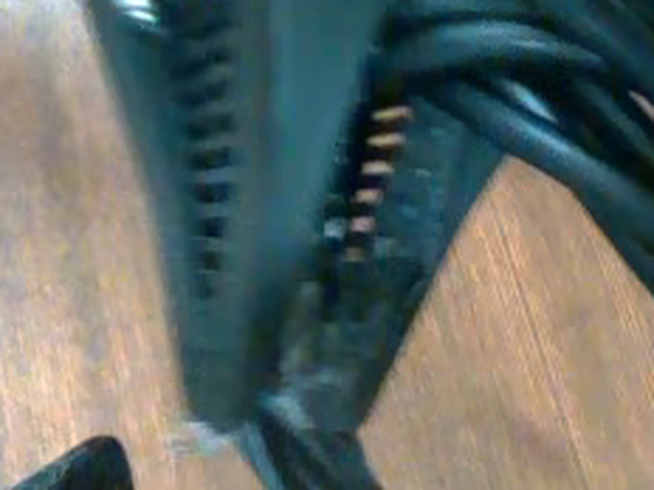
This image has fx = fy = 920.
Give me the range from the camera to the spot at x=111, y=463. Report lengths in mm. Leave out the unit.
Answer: 95
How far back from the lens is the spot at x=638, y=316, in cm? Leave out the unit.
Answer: 42.8
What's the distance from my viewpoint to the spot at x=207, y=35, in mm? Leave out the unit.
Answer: 122
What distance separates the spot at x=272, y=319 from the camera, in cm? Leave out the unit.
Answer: 11.9
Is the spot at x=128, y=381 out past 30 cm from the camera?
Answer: yes
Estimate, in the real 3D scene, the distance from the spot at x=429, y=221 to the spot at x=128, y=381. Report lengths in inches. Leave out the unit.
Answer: 11.5
